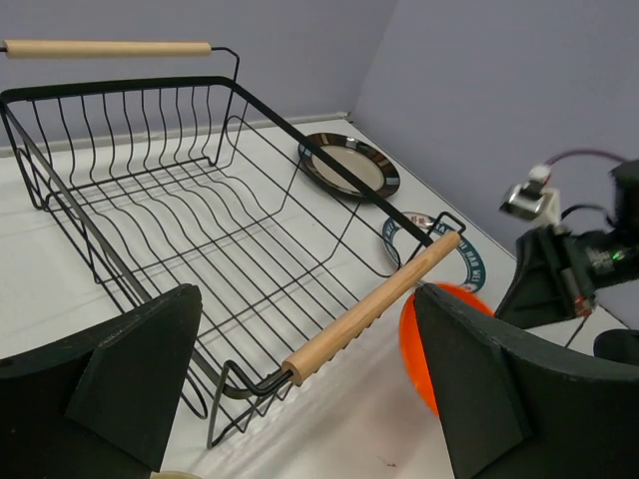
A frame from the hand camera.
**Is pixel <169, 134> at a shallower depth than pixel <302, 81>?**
yes

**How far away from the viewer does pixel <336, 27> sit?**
82.7 cm

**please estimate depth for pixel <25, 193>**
51.6 cm

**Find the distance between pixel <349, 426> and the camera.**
43.7 cm

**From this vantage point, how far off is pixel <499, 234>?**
86.2 cm

